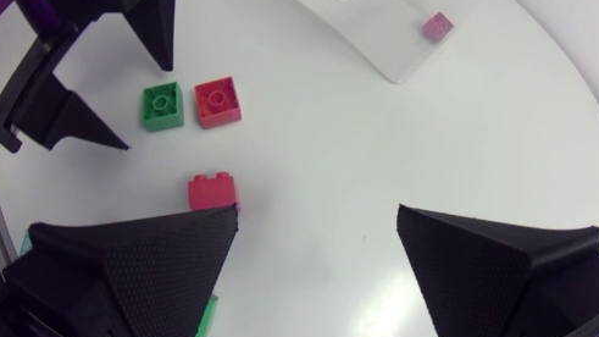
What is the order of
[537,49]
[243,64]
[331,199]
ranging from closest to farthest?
[331,199], [243,64], [537,49]

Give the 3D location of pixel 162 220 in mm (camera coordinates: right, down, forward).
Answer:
(-39, 16, 73)

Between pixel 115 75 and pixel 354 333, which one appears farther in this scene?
pixel 115 75

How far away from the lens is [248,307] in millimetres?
184

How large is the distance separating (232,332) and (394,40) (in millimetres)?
321

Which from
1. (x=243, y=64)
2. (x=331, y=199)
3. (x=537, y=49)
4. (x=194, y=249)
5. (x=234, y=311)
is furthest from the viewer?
(x=537, y=49)

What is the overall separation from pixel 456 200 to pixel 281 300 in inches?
6.91

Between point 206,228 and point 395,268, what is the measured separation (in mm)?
171

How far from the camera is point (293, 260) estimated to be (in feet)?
0.651

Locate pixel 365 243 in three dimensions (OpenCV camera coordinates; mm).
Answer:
(50, 59, 208)

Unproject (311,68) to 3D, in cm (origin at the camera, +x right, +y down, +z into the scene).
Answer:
(1.1, -9.3, 24.8)

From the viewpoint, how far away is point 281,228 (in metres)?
0.204

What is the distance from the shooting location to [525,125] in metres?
0.267

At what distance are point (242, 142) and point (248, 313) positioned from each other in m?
0.133

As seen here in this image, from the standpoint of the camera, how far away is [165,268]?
62 millimetres

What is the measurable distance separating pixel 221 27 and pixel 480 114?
298mm

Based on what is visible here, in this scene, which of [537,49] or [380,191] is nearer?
[380,191]

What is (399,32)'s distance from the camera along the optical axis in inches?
10.94

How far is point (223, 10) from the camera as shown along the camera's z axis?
0.850ft

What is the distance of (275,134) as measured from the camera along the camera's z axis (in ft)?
0.737

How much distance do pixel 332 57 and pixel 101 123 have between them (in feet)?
0.691

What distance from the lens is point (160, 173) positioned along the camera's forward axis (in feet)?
0.669

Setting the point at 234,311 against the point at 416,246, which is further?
the point at 234,311
